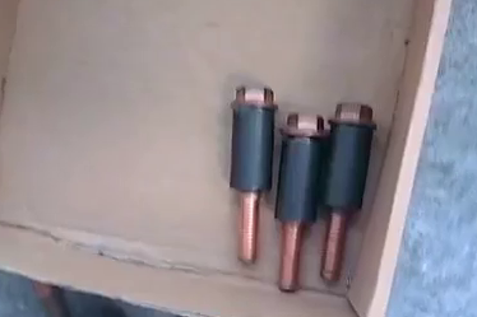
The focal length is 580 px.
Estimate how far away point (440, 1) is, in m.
0.18
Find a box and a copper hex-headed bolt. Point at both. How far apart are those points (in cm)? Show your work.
Box: pixel (70, 60), depth ≈ 25.9 cm
Copper hex-headed bolt: pixel (253, 119), depth ≈ 23.4 cm
Difference across the image ≈ 8.8 cm
Depth difference = 25.9 − 23.4 = 2.5 cm
Straight-line distance = √(difference across the image² + depth difference²) = √(8.8² + 2.5²) = 9.1 cm
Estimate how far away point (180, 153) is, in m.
0.26
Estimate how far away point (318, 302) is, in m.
0.23
